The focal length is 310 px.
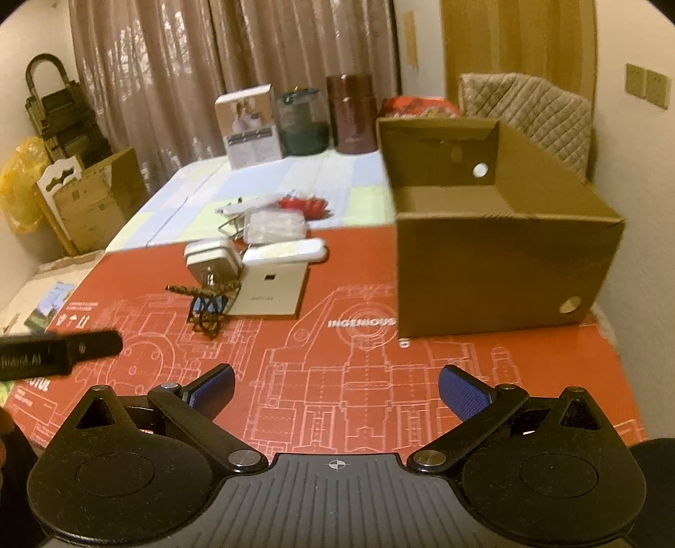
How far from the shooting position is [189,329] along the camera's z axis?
342mm

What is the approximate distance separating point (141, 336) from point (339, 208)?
13.90 inches

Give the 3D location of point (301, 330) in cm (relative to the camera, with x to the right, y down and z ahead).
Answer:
(-3.6, 4.0, 32.3)

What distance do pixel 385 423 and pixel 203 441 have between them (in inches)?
8.00

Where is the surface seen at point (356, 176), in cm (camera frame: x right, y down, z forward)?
(3.9, -22.3, 58.9)

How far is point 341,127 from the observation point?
657mm

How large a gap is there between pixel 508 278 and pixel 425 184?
33.8 centimetres

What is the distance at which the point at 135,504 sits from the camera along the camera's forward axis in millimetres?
37

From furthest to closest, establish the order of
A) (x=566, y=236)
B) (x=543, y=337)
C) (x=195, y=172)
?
(x=195, y=172)
(x=543, y=337)
(x=566, y=236)

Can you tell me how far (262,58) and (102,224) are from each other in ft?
3.581

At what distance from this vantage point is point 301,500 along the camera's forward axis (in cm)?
4.5

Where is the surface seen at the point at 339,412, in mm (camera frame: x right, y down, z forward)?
(3, 101, 250)

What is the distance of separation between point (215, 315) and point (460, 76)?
2.539ft

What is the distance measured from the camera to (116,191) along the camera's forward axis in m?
1.025

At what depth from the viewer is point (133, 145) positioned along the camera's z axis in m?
1.508

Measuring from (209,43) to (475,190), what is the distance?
1532 millimetres

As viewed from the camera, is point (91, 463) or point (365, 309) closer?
point (91, 463)

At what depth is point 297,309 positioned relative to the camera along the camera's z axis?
346 mm

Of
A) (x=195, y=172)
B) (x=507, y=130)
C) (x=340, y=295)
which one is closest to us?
(x=340, y=295)

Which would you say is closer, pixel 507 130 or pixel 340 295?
pixel 340 295

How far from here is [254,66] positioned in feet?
4.069

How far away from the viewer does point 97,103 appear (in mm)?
1303

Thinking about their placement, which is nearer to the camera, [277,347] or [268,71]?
[277,347]
